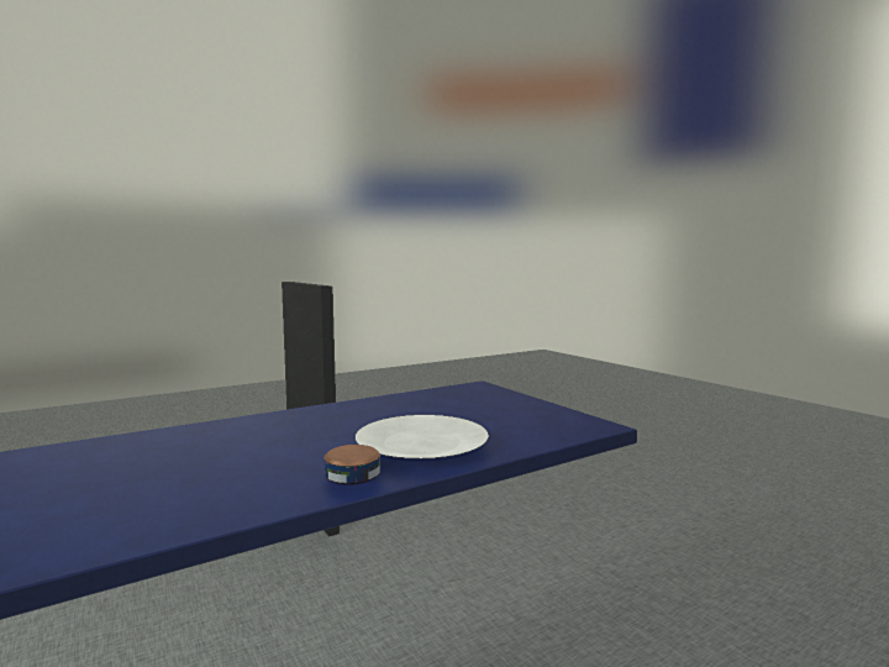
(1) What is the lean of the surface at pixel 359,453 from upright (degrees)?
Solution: 90
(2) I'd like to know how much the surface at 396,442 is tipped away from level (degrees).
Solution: 0
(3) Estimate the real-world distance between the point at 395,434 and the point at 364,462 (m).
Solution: 0.220
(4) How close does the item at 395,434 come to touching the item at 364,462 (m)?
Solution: 0.013
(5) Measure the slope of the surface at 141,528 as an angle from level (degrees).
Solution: 0
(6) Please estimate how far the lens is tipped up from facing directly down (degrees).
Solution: 82
